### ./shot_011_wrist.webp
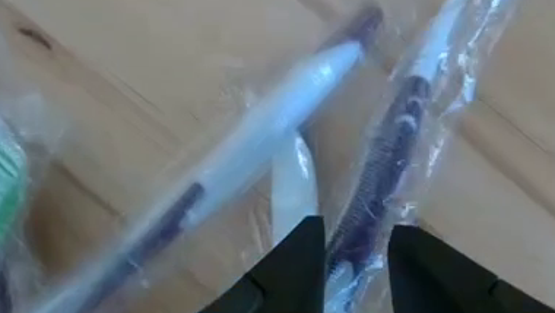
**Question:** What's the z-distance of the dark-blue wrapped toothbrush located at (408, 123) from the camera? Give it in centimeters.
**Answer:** About 12.4 cm.

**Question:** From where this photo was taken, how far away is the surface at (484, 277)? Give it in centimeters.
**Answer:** About 7.3 cm.

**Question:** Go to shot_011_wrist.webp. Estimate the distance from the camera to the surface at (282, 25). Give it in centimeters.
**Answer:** Roughly 12.9 cm.

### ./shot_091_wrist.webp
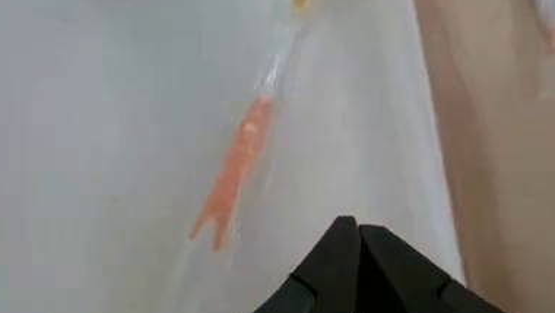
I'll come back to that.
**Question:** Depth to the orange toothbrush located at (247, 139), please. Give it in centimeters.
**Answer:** It's about 20.1 cm away.

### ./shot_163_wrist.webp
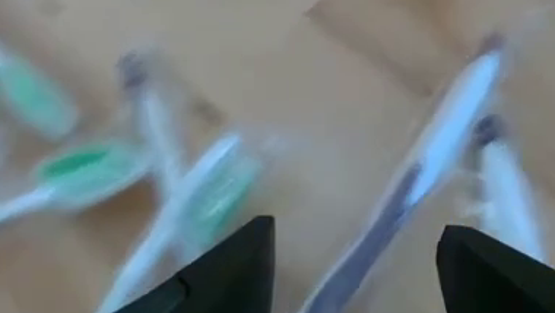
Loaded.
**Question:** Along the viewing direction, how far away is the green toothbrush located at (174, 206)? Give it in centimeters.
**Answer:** 13.5 cm, roughly.

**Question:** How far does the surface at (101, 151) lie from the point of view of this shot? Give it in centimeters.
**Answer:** Looks like 14.5 cm.

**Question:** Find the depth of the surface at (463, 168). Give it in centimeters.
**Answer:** 15.4 cm, roughly.

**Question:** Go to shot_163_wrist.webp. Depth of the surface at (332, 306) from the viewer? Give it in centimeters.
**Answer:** Roughly 14.3 cm from the viewpoint.

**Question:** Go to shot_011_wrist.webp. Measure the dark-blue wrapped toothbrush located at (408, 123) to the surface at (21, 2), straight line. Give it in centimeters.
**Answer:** Close to 11.3 cm.

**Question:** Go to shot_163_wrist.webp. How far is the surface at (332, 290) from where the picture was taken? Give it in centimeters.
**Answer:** Maybe 14.4 cm.

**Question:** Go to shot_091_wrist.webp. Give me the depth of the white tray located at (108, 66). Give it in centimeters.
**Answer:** It's about 20.5 cm away.

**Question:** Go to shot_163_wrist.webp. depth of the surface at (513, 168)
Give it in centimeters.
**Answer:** Maybe 14.9 cm.

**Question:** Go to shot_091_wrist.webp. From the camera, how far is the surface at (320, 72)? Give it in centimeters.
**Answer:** Roughly 19.6 cm from the viewpoint.

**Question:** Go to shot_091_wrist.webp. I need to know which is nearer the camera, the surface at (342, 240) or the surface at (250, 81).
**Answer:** The surface at (342, 240), I think.

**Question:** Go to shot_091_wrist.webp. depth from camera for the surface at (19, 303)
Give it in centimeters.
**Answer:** Its depth is about 21.9 cm.

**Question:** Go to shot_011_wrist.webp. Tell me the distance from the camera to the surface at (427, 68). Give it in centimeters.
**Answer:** Around 12.4 cm.

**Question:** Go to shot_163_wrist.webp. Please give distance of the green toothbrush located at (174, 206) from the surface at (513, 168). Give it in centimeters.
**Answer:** approx 10.7 cm

